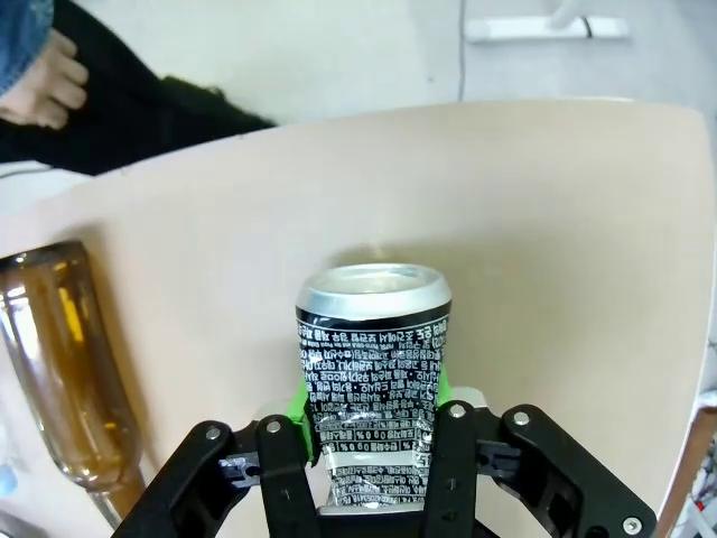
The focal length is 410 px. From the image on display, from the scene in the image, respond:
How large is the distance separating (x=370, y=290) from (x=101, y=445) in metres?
0.152

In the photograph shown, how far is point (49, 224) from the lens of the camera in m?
0.175

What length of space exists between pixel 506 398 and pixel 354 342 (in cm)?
9.0

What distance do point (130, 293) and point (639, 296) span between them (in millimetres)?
232

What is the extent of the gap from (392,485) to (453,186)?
0.353ft

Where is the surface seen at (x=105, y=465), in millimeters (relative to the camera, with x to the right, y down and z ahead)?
(-122, 91, 155)

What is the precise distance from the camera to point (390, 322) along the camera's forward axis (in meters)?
0.110

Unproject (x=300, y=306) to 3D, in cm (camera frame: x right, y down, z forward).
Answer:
(-1.7, 0.9, 11.8)

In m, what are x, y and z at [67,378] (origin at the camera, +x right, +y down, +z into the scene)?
(-0.129, 0.045, 0.145)

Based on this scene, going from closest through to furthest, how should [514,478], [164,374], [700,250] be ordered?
[514,478] → [700,250] → [164,374]

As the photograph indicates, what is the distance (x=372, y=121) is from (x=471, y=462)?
0.120 m

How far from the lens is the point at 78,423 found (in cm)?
14.7

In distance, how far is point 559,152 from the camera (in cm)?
14.0

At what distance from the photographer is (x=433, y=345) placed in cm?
11.2

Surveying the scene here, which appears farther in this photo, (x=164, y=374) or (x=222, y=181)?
(x=164, y=374)

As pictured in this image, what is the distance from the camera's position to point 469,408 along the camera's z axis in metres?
0.108

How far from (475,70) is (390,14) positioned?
257 millimetres

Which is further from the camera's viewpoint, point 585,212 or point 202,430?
point 585,212

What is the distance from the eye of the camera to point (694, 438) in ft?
0.548

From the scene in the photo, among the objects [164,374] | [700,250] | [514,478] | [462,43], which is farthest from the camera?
[462,43]

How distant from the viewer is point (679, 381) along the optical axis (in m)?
0.152

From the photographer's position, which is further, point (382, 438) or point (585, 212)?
point (585, 212)

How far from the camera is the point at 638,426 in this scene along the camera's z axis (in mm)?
160
